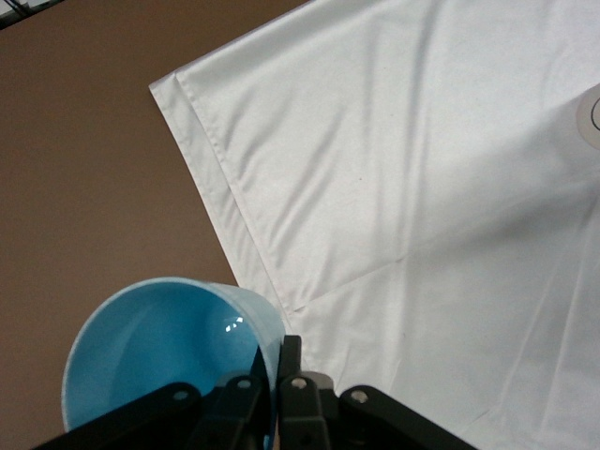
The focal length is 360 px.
What is the depth value of the spot at (210,346) in millimetres? Just the number.

199

Not the pixel distance, the real one: how far is the spot at (314,272) from the spot at (139,349) in millimetres? Just the number.

332

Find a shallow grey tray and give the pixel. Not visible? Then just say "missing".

missing

Looking at this photo, what's the depth of the blue cup at pixel (169,361) in millimetres? Just the number. Not visible? Then just say "missing".

176

